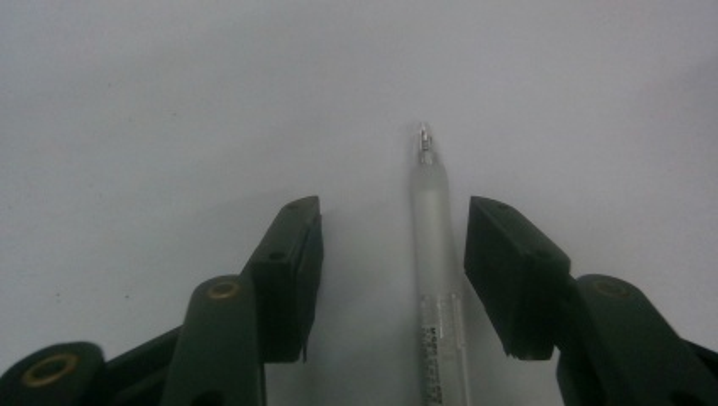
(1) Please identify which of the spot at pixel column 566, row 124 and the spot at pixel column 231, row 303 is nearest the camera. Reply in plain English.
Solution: It looks like the spot at pixel column 231, row 303 is nearer.
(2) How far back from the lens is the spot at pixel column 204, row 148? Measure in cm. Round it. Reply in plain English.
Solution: It's roughly 12 centimetres from the lens.
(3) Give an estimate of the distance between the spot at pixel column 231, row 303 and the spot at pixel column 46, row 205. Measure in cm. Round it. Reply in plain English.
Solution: Around 9 centimetres.
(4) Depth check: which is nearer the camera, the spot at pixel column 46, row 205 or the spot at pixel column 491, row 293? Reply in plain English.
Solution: That's the spot at pixel column 491, row 293.
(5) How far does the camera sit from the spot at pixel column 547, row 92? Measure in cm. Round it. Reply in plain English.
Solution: That's 13 centimetres.
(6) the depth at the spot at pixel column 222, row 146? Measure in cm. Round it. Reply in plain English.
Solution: 12 centimetres from the camera.
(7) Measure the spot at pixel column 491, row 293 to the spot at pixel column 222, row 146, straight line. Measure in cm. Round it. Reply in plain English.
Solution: Best guess: 9 centimetres.
